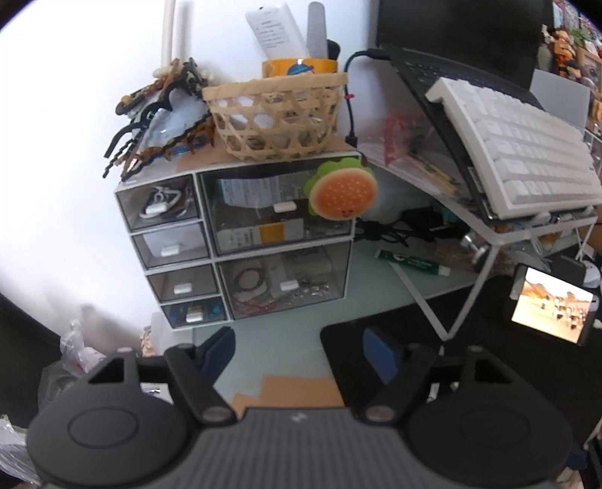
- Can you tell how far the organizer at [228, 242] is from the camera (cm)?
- roughly 25.6 cm
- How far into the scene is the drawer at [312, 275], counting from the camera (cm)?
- roughly 30.6 cm
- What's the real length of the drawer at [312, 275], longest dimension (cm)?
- roughly 13.4 cm
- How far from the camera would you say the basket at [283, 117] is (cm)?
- roughly 17.3 cm
